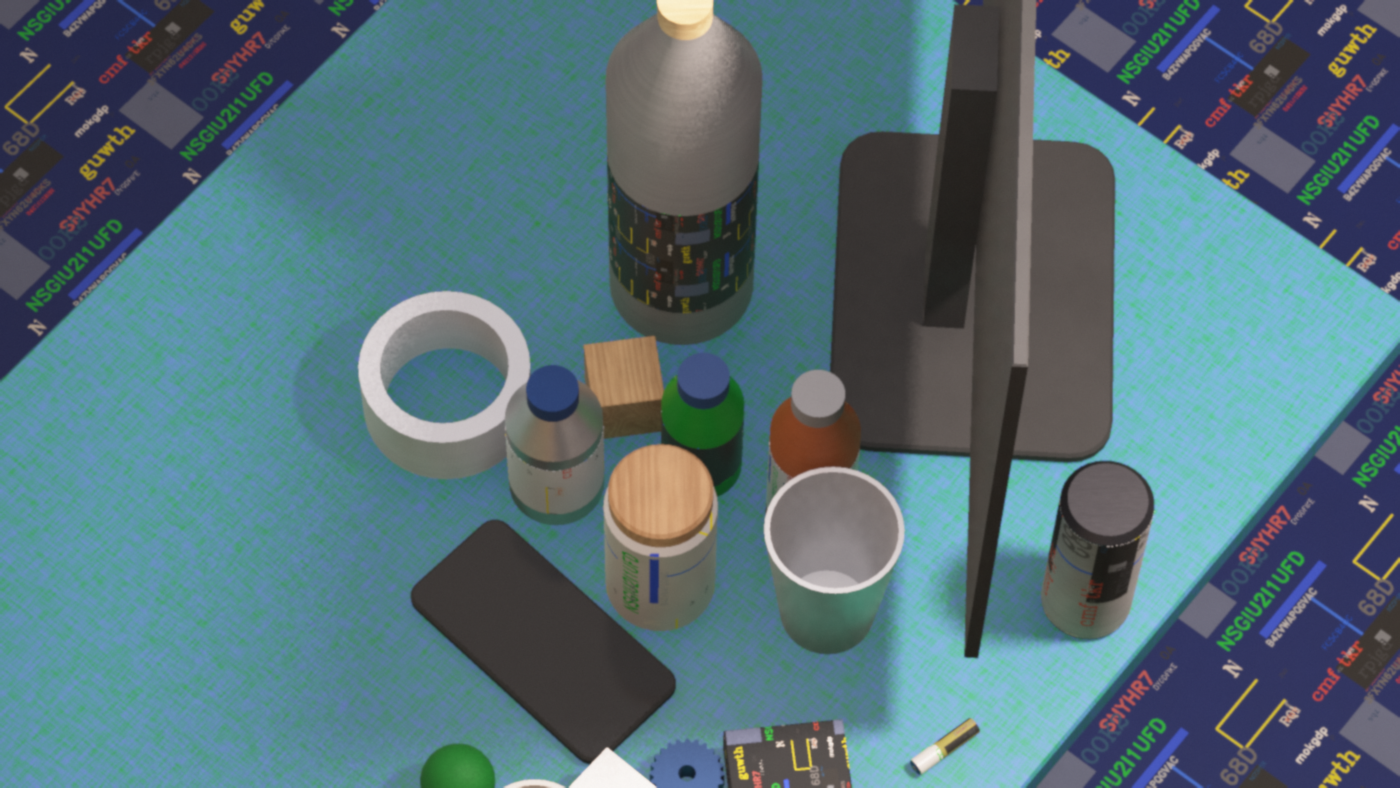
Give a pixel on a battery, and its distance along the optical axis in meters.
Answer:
(945,746), 2.358 meters

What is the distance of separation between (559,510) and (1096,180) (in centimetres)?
40.1

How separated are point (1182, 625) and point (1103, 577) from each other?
1004 millimetres

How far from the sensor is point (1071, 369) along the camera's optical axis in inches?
97.36

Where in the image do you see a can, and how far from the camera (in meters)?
(1097, 549), 2.291 meters

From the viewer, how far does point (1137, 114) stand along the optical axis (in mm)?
3533

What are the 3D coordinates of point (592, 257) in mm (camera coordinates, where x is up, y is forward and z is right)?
(83, 2517, -66)

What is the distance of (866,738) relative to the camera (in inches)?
93.34

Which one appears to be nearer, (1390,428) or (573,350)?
(573,350)

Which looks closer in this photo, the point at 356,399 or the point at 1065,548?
the point at 1065,548

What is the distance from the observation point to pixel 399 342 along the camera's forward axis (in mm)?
2454

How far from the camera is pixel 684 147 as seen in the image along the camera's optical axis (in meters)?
2.286

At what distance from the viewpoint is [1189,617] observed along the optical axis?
10.868ft

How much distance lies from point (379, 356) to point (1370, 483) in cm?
120.0

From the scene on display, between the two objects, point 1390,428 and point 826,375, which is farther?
point 1390,428

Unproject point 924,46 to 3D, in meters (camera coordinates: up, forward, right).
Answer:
(0.219, 2.591, 0.141)

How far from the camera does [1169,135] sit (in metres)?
3.524

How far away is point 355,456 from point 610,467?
15.2 centimetres

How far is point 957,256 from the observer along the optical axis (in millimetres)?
2408
